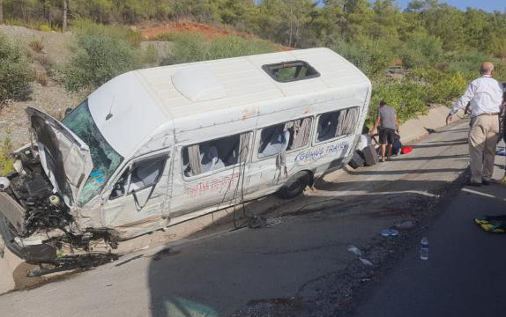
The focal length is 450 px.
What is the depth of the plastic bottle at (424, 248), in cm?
548.6
